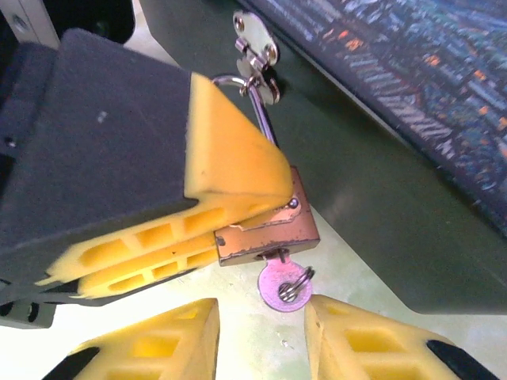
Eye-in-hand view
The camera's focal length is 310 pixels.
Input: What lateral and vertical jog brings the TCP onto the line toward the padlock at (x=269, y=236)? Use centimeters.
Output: 0.2 right, 2.4 up
